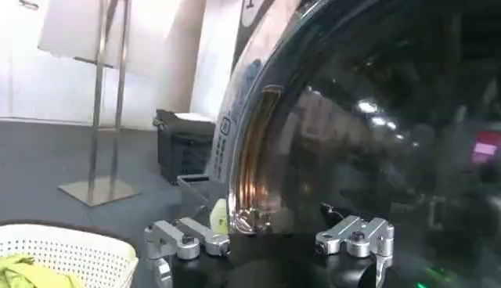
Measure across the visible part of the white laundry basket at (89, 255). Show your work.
Actual span ≈ 12.1 cm
Opposite edges: (60, 272), (73, 228)
Apparent span = √((73 - 60)² + (272 - 228)²) = 46 px
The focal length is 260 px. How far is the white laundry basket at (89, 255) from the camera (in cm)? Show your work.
Distance from the camera = focal length × actual span / apparent span = 260 × 12.1 / 46 = 68.4 cm
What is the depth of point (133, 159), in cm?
197.3
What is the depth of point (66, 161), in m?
1.684
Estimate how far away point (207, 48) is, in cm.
196.7
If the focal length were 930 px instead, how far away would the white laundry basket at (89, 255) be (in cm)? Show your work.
Distance from the camera = focal length × actual span / apparent span = 930 × 12.1 / 46 = 244.6 cm
